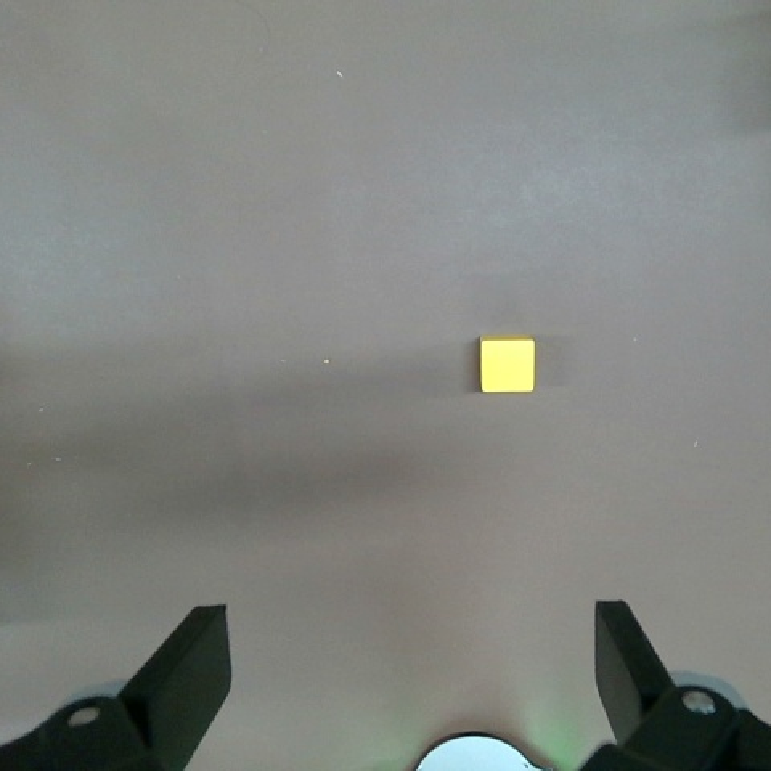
1. how far do the fingers have to go forward to get to the yellow block
Round it. Tell me briefly.
Roughly 0.43 metres ahead of the tips.
2. sideways and vertical correction to aim the gripper at the yellow block? Round it. Answer in a sentence.
Go 0.07 metres right and 0.03 metres up.
